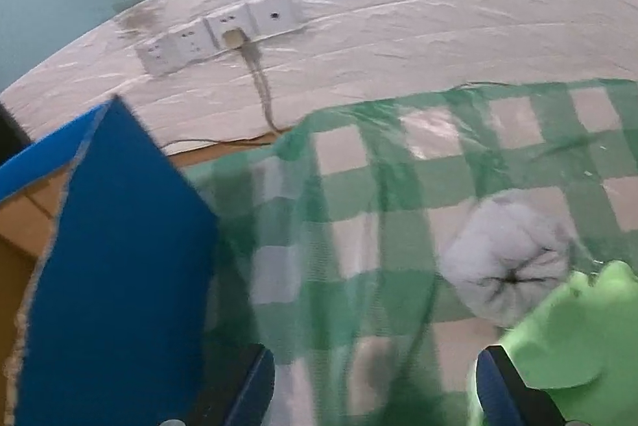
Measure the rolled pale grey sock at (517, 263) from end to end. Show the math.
Physical span ≈ 4.7 cm
Opposite edges: (469, 215), (548, 294)
Span in the image = sqrt((548 - 469)^2 + (294 - 215)^2) = 112 px
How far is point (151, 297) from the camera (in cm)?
16.4
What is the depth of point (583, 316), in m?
0.144
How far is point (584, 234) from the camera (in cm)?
19.9
